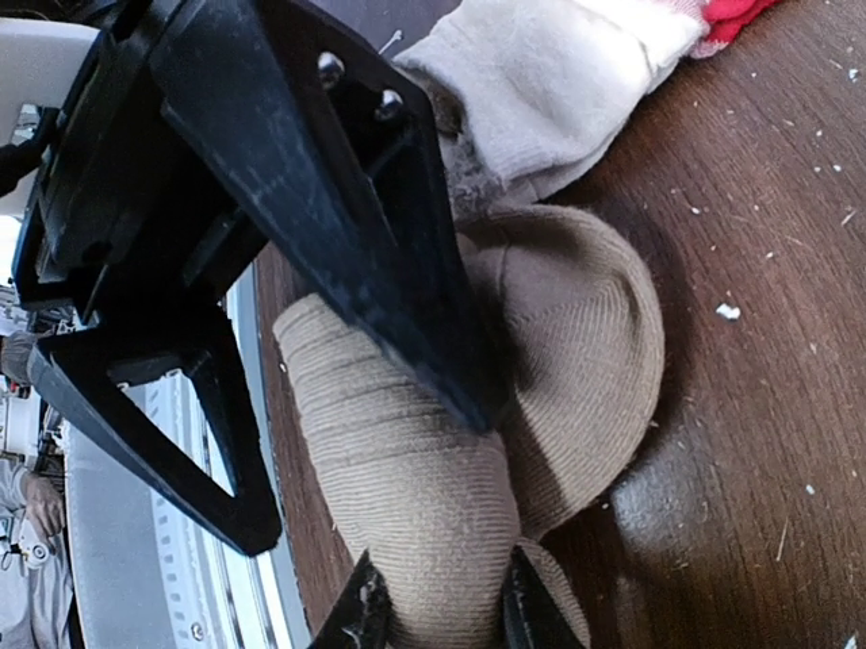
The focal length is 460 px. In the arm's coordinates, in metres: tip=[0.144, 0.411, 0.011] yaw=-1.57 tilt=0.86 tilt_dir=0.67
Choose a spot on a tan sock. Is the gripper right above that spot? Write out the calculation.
Tan sock: pixel (407, 461)
Spot straight below the gripper: (466, 560)
Gap right in the picture ≈ 0.009 m, ignoring height (the point only appears left of the landing spot because of the viewpoint)
Gap up in the picture ≈ 0.027 m
Picture right, in the arm's axes = (cos(yaw), sin(yaw)) = (cos(-1.57), sin(-1.57)) = (0.001, -1.000)
Picture up, in the arm's axes = (-sin(yaw), cos(yaw)) = (1.000, 0.001)
Move = gap right * picture right + gap up * picture up = 0.009 * (0.001, -1.000) + 0.027 * (1.000, 0.001) = (0.027, -0.009) m
Target = tip + move = (0.144, 0.411) + (0.027, -0.009) = (0.171, 0.402) m
Length of the move = sqrt(0.027^2 + (-0.009)^2) = 0.028 m
Lined up (within 0.02 m)? 0.028 >= 0.02, so no
